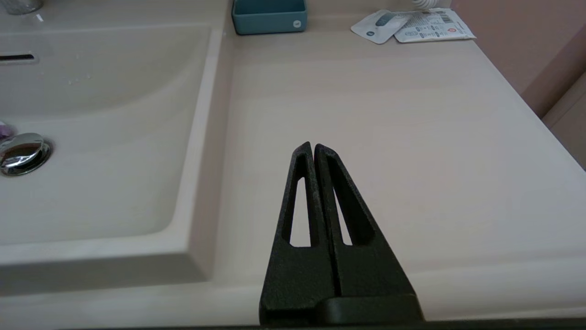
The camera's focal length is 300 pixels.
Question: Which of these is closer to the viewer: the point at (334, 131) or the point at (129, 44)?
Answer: The point at (334, 131)

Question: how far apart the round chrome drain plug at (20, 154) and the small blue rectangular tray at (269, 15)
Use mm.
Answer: About 407 millimetres

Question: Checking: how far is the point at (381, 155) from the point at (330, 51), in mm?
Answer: About 207 millimetres

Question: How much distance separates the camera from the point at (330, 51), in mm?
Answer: About 446 millimetres

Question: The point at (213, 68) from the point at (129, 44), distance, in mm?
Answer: About 159 millimetres

